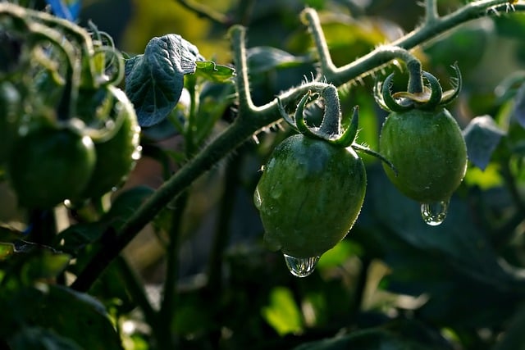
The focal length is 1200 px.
<question>Can I get the width of the unripe tomato at x=310, y=195, in cm?</question>
<answer>About 3.2 cm across.</answer>
<question>Depth of the leaf at x=107, y=220 from the viewer, in cm?</question>
<answer>Depth: 41.9 cm.</answer>
<question>how big is the tomato calyx at x=329, y=123 lengthwise
Give it in cm.</question>
<answer>4.3 cm end to end.</answer>
